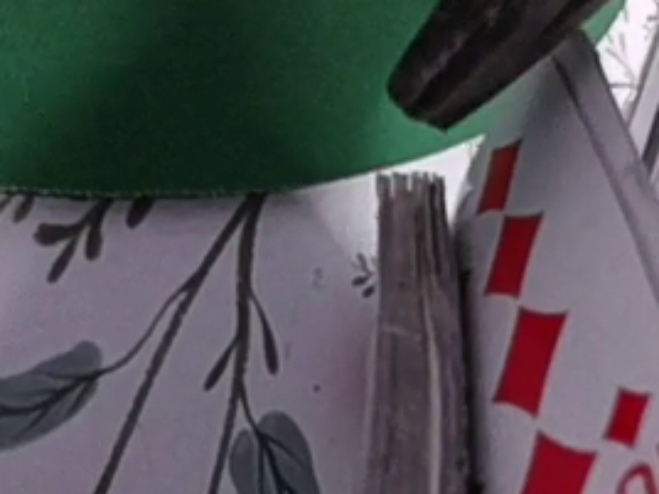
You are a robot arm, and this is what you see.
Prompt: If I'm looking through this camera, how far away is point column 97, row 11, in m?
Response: 0.104 m

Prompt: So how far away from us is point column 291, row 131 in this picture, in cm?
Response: 12.6 cm

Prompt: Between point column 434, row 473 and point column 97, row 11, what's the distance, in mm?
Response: 72 mm

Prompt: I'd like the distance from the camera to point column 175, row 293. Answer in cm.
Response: 11.1 cm

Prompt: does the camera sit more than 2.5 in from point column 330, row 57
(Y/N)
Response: Y

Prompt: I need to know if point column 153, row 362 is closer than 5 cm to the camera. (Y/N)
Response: N

